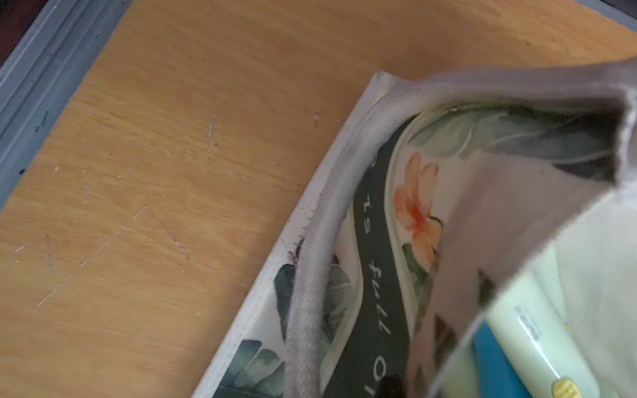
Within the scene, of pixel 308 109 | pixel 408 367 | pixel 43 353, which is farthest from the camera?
pixel 308 109

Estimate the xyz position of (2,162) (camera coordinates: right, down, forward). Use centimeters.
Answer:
(-22.9, -2.8, 35.2)

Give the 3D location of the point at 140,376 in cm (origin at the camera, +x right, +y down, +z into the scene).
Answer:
(-11.4, 11.0, 31.1)

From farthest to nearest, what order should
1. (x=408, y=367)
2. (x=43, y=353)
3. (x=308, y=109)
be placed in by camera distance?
(x=308, y=109), (x=43, y=353), (x=408, y=367)

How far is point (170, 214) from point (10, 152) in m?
0.128

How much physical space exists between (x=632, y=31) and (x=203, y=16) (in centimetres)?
48.0

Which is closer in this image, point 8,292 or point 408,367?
point 408,367

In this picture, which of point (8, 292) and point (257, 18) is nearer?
point (8, 292)

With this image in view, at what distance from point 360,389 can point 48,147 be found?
1.023 ft

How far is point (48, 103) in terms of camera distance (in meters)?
0.361

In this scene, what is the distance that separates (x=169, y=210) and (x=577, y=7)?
1.545ft

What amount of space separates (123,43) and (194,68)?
5.6cm

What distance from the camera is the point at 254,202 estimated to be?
33.9cm

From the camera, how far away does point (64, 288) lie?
0.318 meters

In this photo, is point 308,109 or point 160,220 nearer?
point 160,220

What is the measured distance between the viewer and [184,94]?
1.155 ft

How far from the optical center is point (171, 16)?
1.199 feet

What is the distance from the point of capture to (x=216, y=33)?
0.365m

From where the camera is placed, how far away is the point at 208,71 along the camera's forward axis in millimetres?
358

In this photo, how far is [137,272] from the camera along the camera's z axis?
0.323 metres

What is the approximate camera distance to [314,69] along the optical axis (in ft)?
1.206

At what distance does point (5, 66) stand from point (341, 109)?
275 mm

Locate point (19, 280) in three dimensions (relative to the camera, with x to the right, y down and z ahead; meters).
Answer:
(-0.192, 0.048, 0.318)
